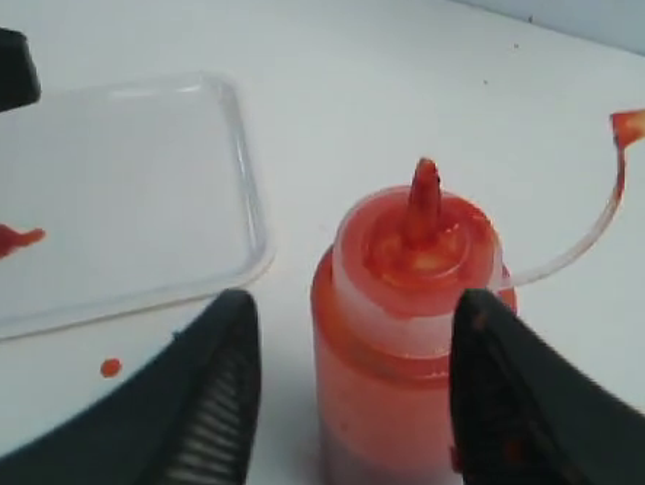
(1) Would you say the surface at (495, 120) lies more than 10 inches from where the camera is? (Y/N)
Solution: Y.
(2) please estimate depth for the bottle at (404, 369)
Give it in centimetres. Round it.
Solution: 23 centimetres.
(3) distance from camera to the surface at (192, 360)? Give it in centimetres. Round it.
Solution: 9 centimetres.
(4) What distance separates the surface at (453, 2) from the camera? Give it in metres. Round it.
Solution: 0.60 metres.
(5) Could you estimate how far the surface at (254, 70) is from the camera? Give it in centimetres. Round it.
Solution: 55 centimetres.
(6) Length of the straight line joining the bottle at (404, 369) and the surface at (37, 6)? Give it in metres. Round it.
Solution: 0.52 metres.
